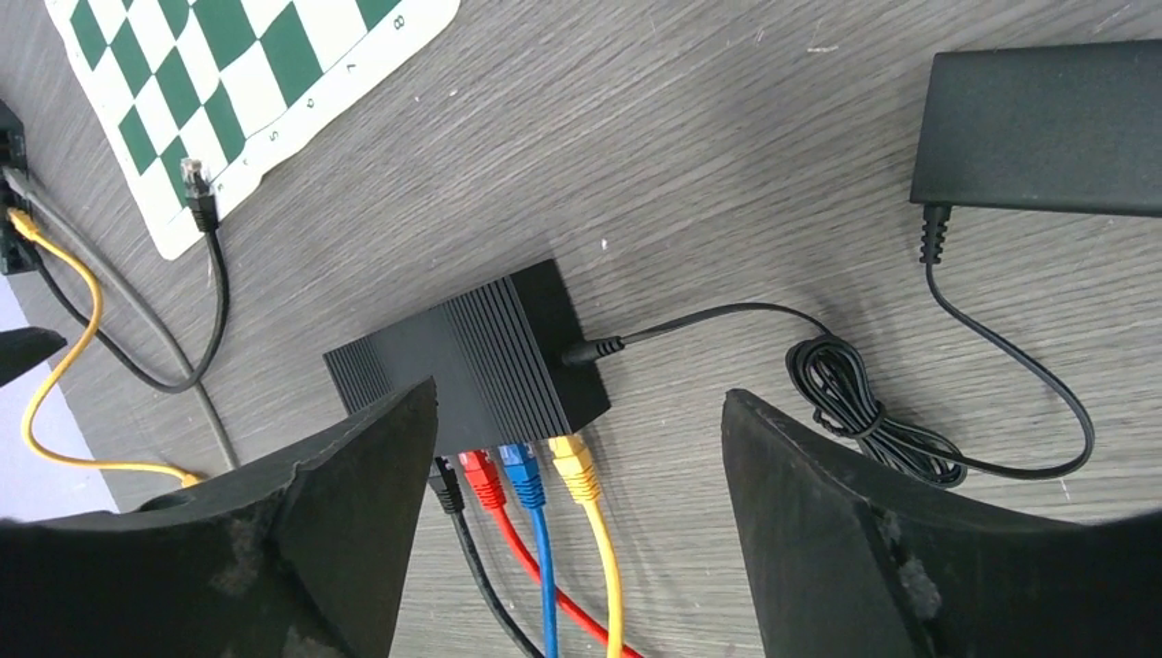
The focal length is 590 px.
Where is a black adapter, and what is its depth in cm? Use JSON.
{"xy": [485, 342], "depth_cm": 23.6}
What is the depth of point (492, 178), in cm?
24.4
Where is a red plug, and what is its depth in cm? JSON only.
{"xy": [481, 473], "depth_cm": 27.6}
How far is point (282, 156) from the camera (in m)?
0.311
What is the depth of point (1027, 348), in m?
0.162
